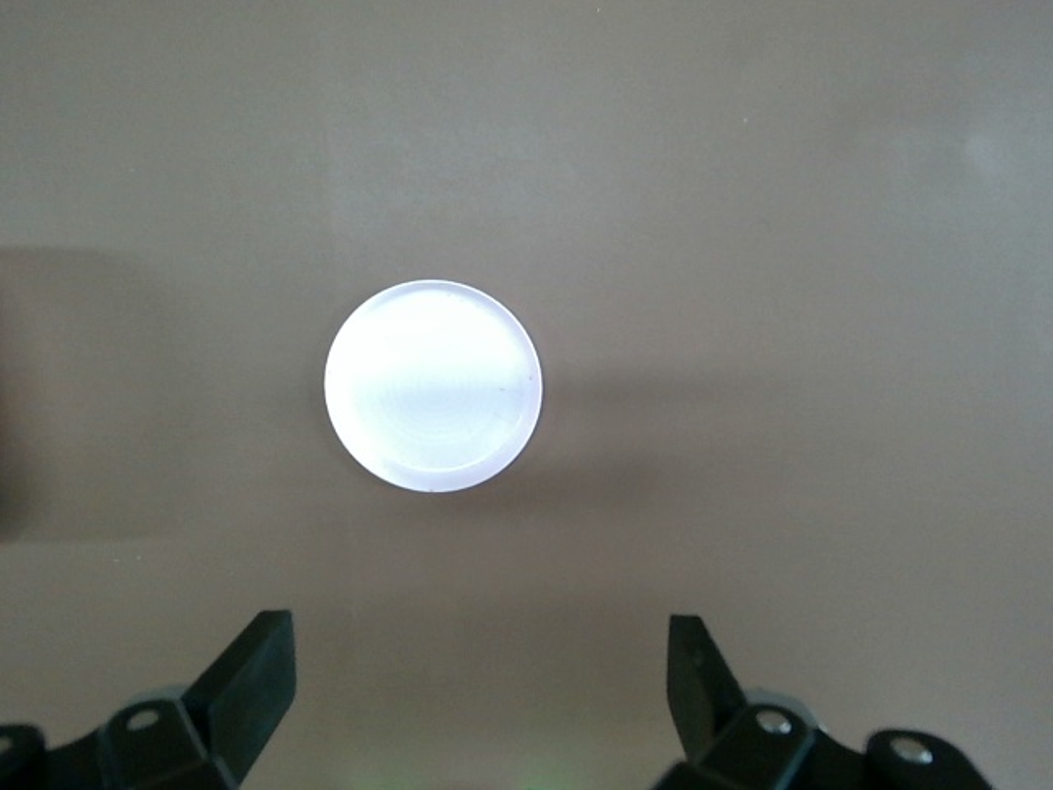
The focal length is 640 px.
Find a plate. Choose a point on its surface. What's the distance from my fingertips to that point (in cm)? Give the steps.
Where the fingertips would meet: at (488, 630), depth ~ 16.4 cm
Plate: at (433, 369), depth ~ 55.8 cm
Forward = object depth - fingertip depth = 55.8 - 16.4 = 39.4 cm
Right of the fingertips ~ -7.4 cm
Down from the fingertips ~ -8.5 cm
Distance = sqrt(forward**2 + right**2 + down**2) = sqrt(39.4**2 + (-7.4)**2 + (-8.5)**2) = 41.0 cm
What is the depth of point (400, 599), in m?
0.60
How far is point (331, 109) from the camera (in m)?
0.52
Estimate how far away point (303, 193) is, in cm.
52.7
